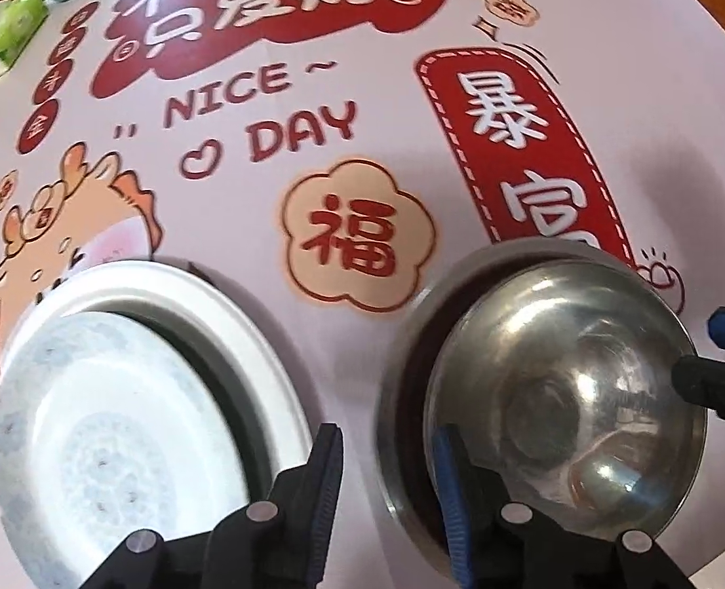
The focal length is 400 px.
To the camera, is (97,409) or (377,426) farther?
(97,409)

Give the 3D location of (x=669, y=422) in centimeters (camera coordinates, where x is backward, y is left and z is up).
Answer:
(-12.2, -12.3, -4.8)

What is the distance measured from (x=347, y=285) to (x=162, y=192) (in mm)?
135

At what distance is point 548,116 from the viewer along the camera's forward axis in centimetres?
23.5

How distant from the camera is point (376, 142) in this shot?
22.9 centimetres

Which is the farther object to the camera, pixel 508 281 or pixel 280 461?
pixel 280 461

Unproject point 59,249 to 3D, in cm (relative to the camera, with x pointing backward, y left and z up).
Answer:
(-22.0, 20.8, 3.7)

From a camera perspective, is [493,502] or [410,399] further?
[410,399]

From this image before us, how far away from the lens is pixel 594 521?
11.5 cm

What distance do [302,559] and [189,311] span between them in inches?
5.75

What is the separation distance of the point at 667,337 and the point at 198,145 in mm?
275

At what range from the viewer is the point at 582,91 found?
0.244 m

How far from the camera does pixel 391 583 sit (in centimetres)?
16.3

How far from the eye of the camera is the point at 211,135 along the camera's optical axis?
0.236 meters

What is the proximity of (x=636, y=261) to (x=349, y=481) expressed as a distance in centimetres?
20.9

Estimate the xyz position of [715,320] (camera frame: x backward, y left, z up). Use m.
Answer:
(-0.119, -0.146, -0.006)

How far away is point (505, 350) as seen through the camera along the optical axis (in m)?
0.136

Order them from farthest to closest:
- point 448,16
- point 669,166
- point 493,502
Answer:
point 448,16, point 669,166, point 493,502

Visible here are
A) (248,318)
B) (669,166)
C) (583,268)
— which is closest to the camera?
(583,268)

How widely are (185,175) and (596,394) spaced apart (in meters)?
0.249

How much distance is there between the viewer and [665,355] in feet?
0.413

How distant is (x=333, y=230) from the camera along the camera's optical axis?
21.4 centimetres

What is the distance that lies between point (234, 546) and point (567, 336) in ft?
0.422
